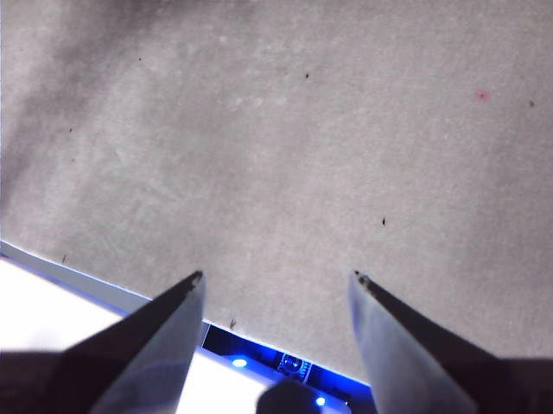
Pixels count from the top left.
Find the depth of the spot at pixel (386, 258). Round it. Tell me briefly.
Roughly 13 inches from the viewpoint.
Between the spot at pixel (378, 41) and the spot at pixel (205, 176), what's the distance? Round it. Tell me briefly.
They're about 8 inches apart.
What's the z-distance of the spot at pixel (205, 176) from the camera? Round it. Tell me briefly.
16 inches or so.
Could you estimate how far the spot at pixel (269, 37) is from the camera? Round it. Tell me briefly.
16 inches from the camera.
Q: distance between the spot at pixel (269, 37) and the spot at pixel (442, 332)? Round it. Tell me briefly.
15 inches or so.
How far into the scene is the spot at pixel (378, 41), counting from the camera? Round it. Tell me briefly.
The camera is 15 inches from the spot at pixel (378, 41).
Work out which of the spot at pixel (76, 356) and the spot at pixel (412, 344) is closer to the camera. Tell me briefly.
The spot at pixel (76, 356) is closer.
